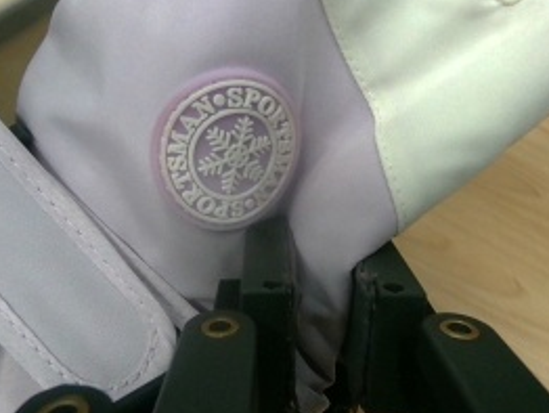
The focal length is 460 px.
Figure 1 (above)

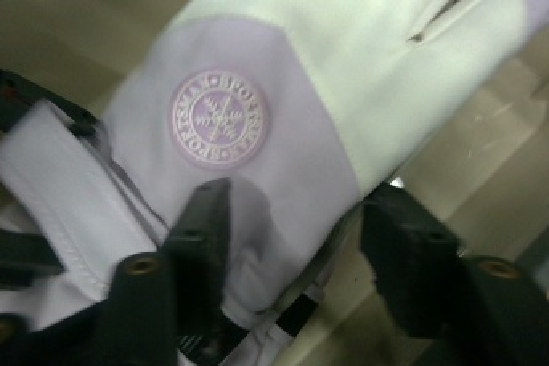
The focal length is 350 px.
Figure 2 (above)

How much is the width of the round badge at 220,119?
Approx. 3 cm.
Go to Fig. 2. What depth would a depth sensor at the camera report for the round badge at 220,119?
Approx. 10 cm.
